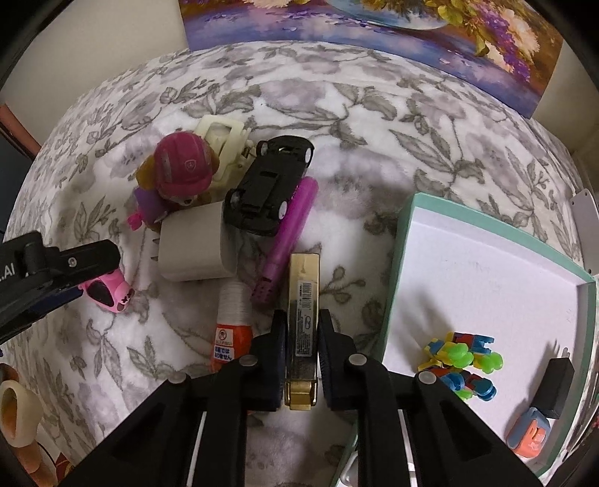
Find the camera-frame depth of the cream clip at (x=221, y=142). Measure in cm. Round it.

14 centimeters

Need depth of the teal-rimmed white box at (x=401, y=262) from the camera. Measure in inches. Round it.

4 inches

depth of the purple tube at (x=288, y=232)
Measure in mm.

120 millimeters

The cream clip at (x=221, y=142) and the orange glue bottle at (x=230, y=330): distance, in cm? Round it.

12 centimeters

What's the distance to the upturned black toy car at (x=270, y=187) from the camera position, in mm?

120 millimeters

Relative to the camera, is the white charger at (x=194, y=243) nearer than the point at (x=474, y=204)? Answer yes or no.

Yes

